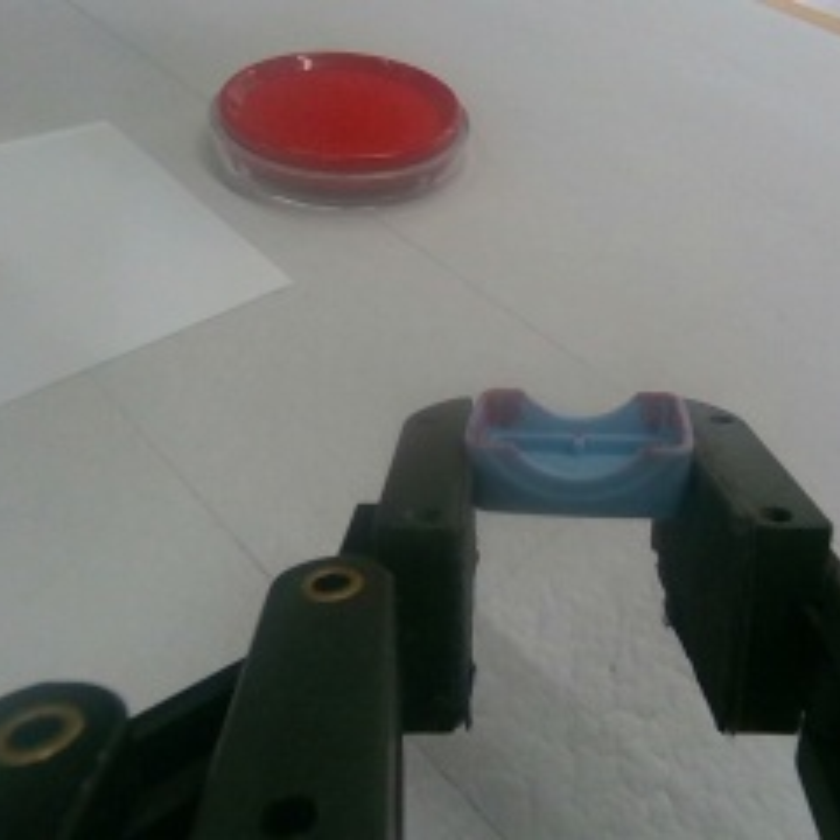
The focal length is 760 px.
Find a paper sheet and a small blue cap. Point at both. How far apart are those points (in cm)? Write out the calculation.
Paper sheet: at (22, 278), depth ≈ 18.8 cm
Small blue cap: at (575, 470), depth ≈ 7.7 cm
Gap across the image ≈ 13.3 cm
Depth gap = 18.8 - 7.7 = 11.1 cm
Distance = √(gap across the image² + depth gap²) = √(13.3² + 11.1²) = 17.3 cm
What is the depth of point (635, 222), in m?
0.24
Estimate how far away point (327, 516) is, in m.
0.15
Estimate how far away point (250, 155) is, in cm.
22.0
